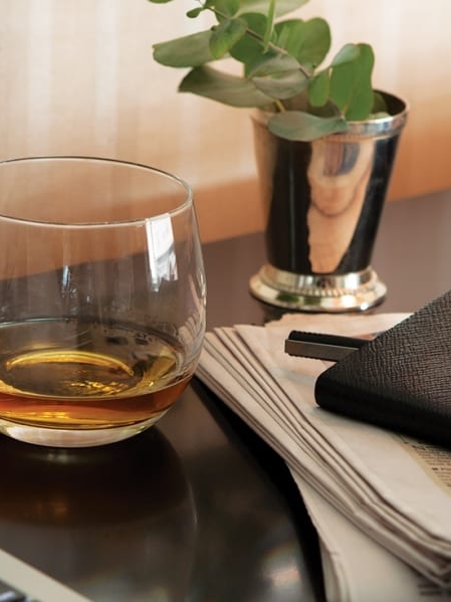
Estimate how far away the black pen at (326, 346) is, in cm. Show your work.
Edges: (285, 339), (361, 348)
Actual size across the view: about 3.2 cm
Apparent size = sqrt((361 - 285)^2 + (348 - 339)^2) = 77 px
Focal length: about 2710 px
Depth = focal length * actual size / apparent size = 2710 * 3.2 / 77 = 112.6 cm
